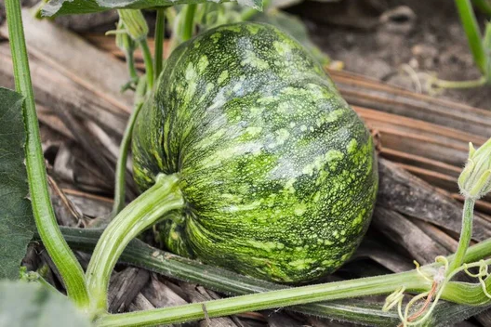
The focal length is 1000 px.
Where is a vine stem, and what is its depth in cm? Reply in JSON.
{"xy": [126, 136], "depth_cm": 78.5}
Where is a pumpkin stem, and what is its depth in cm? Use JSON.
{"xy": [126, 233], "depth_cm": 68.4}
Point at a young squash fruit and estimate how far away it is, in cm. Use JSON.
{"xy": [258, 155], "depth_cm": 67.9}
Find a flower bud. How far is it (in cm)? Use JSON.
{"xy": [481, 169], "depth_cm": 61.1}
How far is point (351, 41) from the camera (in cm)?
111.5
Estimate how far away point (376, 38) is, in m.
1.114
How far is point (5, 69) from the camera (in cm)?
91.4
